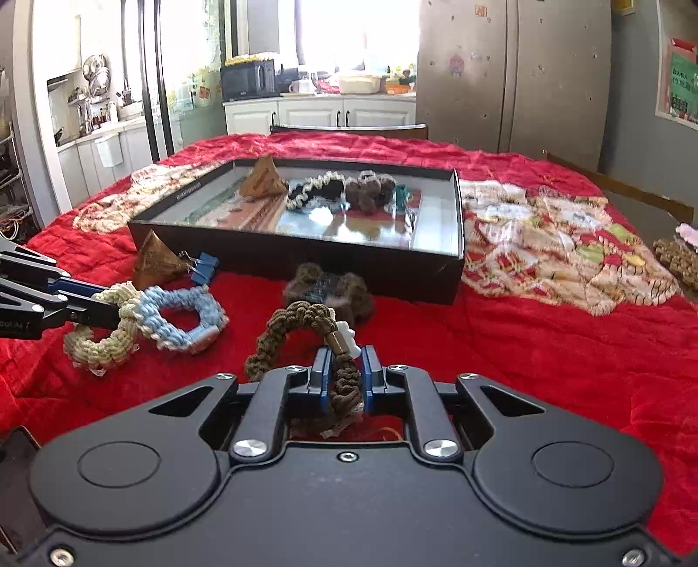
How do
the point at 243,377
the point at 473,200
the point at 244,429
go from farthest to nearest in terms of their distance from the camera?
the point at 473,200 > the point at 243,377 > the point at 244,429

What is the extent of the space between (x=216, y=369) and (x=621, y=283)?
1.203ft

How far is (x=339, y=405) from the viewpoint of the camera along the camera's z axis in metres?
0.126

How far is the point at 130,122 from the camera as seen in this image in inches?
84.69

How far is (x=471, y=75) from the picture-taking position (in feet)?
3.789

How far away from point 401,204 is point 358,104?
1673 millimetres

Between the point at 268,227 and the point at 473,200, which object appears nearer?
the point at 268,227

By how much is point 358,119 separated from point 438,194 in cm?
162.0

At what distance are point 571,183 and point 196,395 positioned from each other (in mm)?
629

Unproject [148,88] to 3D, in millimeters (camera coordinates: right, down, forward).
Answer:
(-1196, -1117, 1447)

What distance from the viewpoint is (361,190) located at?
0.344 m

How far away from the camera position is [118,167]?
7.920ft

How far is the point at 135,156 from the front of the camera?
2255mm

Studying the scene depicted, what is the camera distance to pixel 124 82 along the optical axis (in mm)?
2597

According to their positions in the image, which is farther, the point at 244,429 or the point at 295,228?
the point at 295,228

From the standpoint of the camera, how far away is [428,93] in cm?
127.2

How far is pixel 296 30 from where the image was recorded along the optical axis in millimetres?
1949

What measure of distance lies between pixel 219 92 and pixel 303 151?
2.048m

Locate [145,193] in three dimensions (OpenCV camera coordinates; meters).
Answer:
(-0.348, -0.139, 0.471)

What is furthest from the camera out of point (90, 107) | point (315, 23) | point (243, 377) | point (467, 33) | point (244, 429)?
point (90, 107)

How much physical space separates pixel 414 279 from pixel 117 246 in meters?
0.344

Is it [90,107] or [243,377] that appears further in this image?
[90,107]

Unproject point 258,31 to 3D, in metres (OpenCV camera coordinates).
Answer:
(-0.689, -1.893, 1.945)
